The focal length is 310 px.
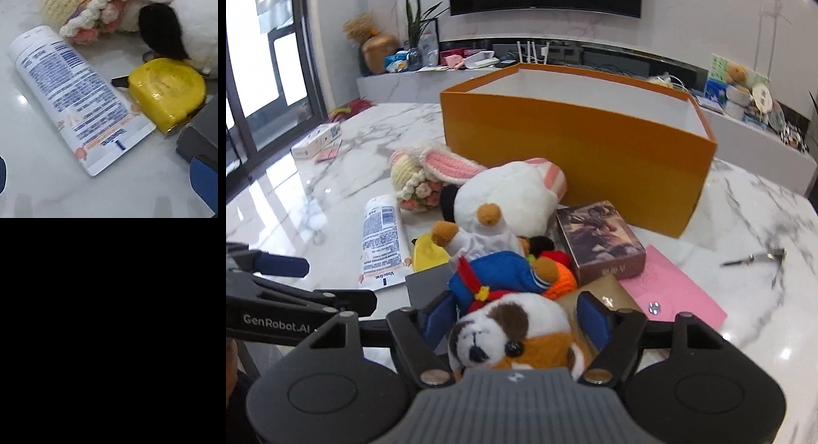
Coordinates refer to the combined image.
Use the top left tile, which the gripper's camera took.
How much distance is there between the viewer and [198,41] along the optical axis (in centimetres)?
20.5

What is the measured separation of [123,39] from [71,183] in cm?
13.2

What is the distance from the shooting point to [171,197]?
0.184 meters

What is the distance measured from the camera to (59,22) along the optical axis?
0.231 meters

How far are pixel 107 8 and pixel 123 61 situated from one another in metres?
0.045

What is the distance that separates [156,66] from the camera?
0.721ft

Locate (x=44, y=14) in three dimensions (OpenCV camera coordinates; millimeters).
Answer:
(-51, -73, 232)

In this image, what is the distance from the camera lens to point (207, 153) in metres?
0.177

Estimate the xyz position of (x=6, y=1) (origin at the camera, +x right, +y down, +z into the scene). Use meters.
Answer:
(-0.100, -0.105, 0.282)

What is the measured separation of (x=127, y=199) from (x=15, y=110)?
0.098 metres

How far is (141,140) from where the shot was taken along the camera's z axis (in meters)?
0.202

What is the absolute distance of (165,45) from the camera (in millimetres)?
218

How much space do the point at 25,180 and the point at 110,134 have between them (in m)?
0.061

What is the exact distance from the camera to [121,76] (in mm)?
235

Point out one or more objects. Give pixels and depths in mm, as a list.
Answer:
- lotion tube [73,95]: 205 mm
- yellow tape measure [165,95]: 208 mm
